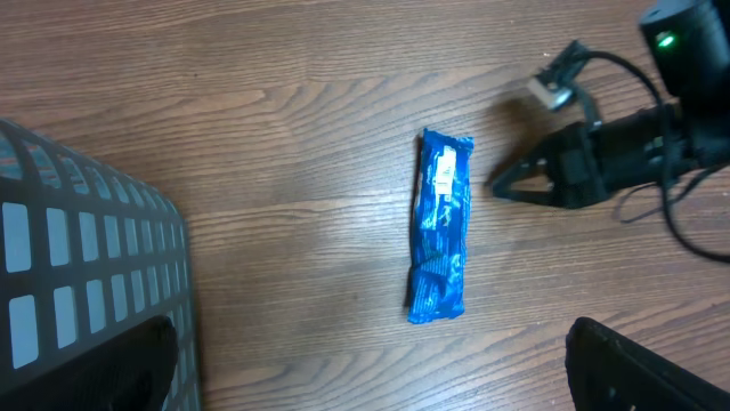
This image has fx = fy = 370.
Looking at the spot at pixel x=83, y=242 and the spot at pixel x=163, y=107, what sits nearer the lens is the spot at pixel x=83, y=242.
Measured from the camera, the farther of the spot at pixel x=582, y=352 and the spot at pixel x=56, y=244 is the spot at pixel x=56, y=244.
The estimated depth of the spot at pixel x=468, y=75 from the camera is four hundred six millimetres.
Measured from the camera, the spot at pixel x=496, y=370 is three hundred eighty-nine millimetres away.
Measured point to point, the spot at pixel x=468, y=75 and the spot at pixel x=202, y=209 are three hundred eighteen millimetres apart.
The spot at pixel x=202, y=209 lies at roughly three hundred eighty-two millimetres from the camera.
